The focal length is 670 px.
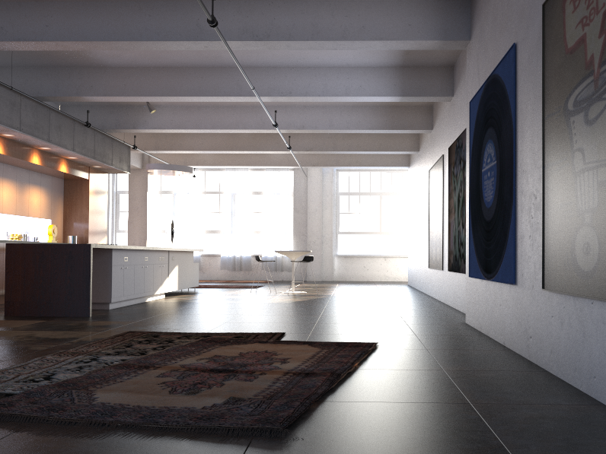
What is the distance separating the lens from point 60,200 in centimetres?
1460

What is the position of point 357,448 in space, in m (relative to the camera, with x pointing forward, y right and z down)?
(2.84, 0.23, 0.94)

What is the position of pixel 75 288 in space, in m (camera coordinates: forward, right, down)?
(9.00, -2.98, 0.81)

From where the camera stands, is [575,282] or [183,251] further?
[183,251]

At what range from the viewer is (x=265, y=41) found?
8.40m

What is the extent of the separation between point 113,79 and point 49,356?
7.28 metres

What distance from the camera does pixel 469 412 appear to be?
3487mm

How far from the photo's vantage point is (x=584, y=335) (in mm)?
4015

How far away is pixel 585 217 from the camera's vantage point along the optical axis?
398 cm

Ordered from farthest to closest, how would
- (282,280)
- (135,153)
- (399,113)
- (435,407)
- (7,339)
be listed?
1. (282,280)
2. (135,153)
3. (399,113)
4. (7,339)
5. (435,407)

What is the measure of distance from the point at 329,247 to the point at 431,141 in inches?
348

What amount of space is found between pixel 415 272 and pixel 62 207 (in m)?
8.73

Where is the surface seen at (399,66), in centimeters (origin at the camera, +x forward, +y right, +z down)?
(1113, 159, -265)

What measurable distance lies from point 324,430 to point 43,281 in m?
6.88

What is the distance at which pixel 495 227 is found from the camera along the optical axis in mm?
6572

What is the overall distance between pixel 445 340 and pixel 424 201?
9183 millimetres

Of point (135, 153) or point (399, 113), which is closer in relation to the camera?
point (399, 113)

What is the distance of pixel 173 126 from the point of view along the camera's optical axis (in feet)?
47.1

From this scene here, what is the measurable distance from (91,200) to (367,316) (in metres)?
8.10

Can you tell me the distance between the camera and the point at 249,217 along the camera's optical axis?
22.7 meters

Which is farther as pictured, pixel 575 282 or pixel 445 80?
pixel 445 80

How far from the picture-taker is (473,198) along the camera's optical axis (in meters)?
7.82

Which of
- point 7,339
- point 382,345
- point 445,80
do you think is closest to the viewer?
point 382,345
